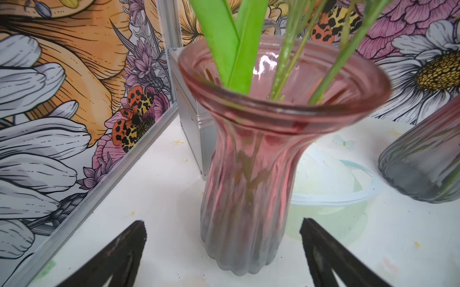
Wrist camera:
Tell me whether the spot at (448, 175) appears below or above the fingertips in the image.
above
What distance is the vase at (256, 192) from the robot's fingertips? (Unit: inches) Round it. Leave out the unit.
1
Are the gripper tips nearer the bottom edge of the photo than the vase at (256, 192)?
yes
